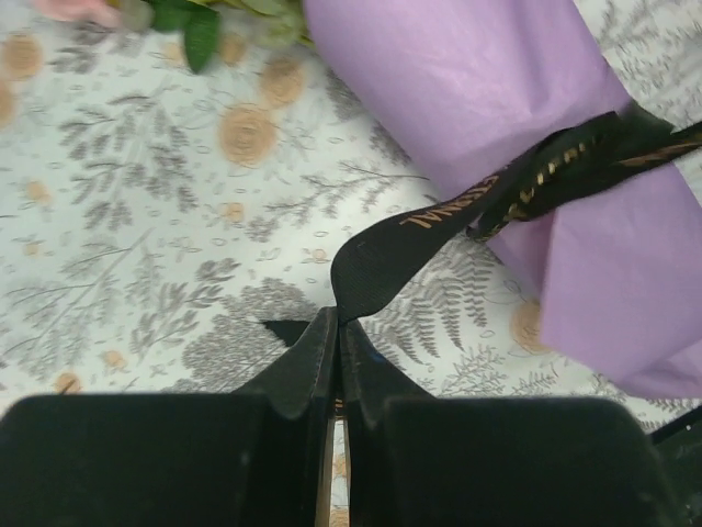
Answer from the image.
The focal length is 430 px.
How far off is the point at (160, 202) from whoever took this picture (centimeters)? 29.5
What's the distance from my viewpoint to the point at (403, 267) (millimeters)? 150
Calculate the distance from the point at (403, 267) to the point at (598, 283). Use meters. 0.126
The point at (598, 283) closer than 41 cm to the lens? yes
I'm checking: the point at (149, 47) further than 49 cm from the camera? no
